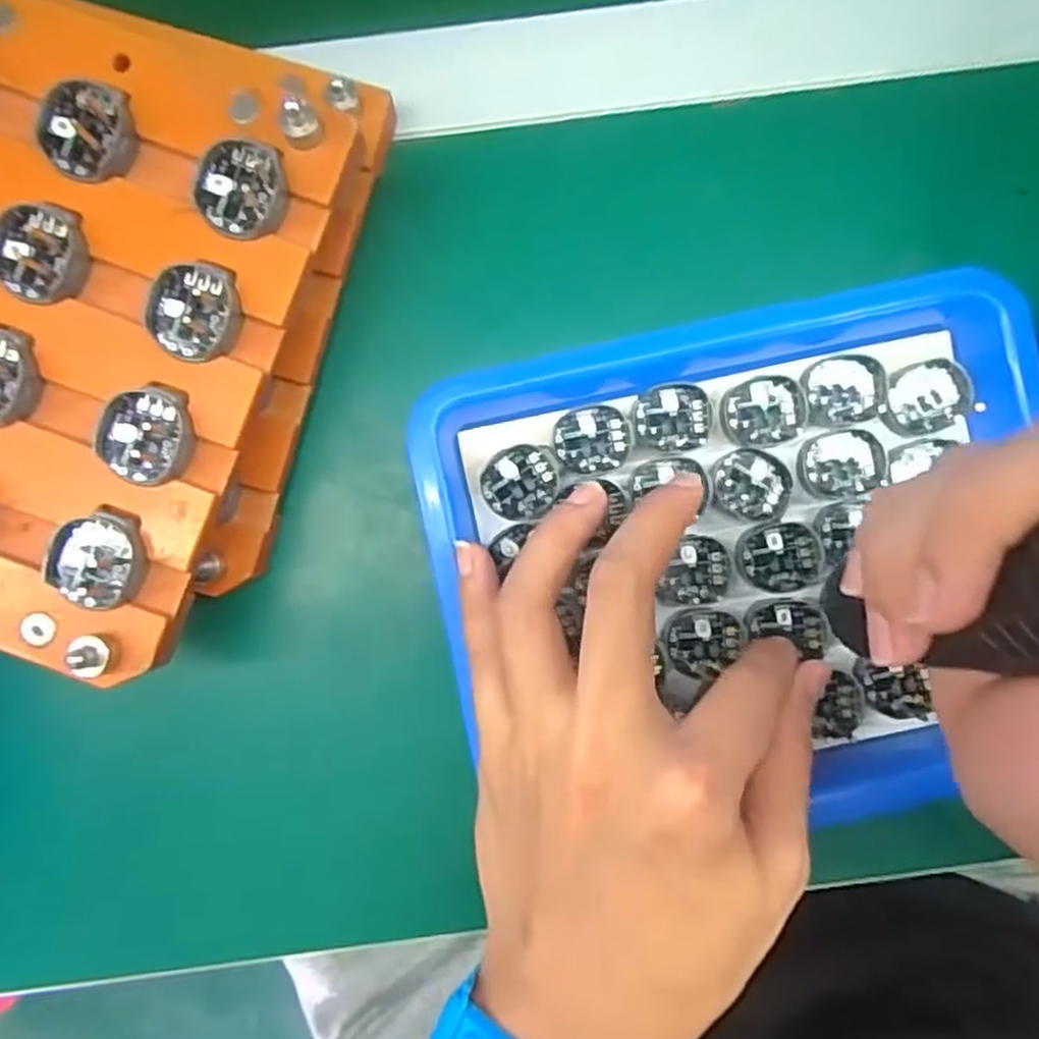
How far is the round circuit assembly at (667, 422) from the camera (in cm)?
26.9
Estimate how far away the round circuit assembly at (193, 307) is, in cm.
22.7
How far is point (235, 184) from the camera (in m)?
0.224
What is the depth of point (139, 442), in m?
0.222
